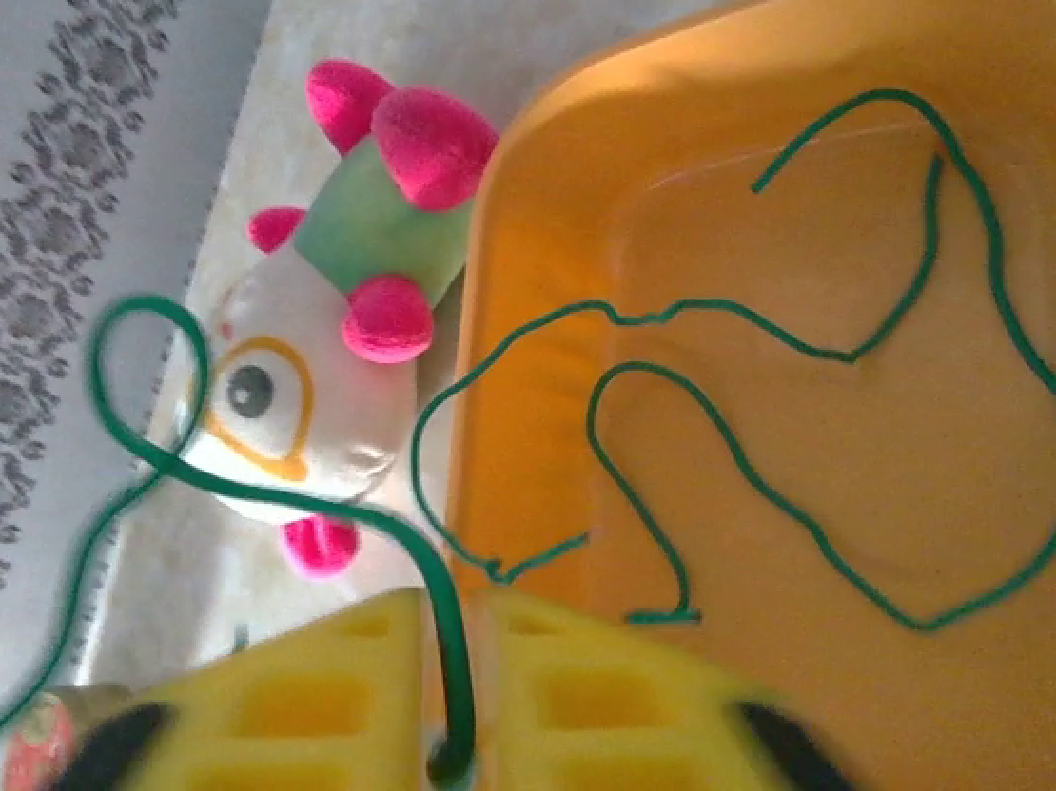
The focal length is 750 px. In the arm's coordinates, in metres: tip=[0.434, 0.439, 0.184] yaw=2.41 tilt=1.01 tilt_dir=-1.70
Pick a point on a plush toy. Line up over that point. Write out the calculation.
Plush toy: at (318, 339)
Where the gripper would land: (837, 604)
Error right in the image: about -0.151 m
Error up in the image: about 0.096 m
Image right, in the arm's axes = (cos(yaw), sin(yaw)) = (cos(2.41), sin(2.41)) = (-0.744, 0.668)
Image up, in the arm's axes = (-sin(yaw), cos(yaw)) = (-0.668, -0.744)
Move = error right * image right + error up * image up = -0.151 * (-0.744, 0.668) + 0.096 * (-0.668, -0.744) = (0.048, -0.172) m
Target = tip + move = (0.434, 0.439) + (0.048, -0.172) = (0.482, 0.267) m
Length of the move = sqrt(0.048^2 + (-0.172)^2) = 0.179 m
Lined up before moving (within 0.02 m)? 0.179 >= 0.02, so no
